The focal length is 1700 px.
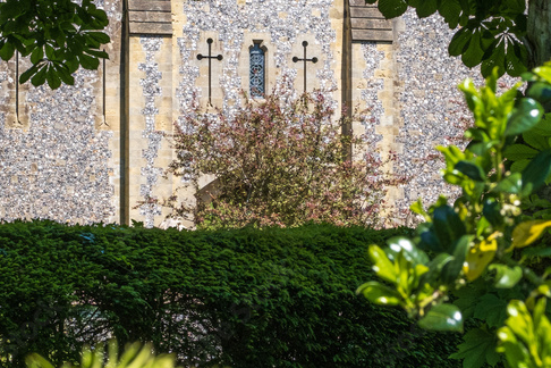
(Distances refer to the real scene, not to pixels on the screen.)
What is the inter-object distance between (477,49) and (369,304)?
6.45ft

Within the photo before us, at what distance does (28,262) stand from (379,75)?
83.1ft

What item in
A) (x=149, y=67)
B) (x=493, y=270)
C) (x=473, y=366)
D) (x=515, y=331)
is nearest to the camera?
(x=515, y=331)

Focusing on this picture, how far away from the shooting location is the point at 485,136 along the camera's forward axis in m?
2.16

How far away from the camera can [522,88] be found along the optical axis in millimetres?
3214

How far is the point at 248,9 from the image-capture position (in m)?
34.2

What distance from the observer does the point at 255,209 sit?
27.1 metres

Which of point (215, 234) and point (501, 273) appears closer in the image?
point (501, 273)

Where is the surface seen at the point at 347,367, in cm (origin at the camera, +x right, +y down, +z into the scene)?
(41, 104, 963)

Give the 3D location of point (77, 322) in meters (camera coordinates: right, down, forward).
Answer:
(-1.01, 0.71, 8.70)

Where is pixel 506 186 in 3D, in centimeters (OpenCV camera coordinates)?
(28, 0, 205)

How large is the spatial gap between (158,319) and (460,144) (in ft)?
71.3

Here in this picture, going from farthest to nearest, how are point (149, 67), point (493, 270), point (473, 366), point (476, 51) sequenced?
point (149, 67)
point (476, 51)
point (473, 366)
point (493, 270)

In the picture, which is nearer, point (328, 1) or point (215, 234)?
point (215, 234)

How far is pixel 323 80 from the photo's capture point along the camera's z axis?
3411cm

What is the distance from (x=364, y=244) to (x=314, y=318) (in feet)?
3.88

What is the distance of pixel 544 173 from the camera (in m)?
2.19

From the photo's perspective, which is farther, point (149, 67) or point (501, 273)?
point (149, 67)

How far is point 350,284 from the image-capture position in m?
9.62

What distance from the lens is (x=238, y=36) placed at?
1342 inches

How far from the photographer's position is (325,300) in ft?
31.1

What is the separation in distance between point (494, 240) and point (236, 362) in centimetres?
707

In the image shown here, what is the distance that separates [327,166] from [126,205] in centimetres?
558
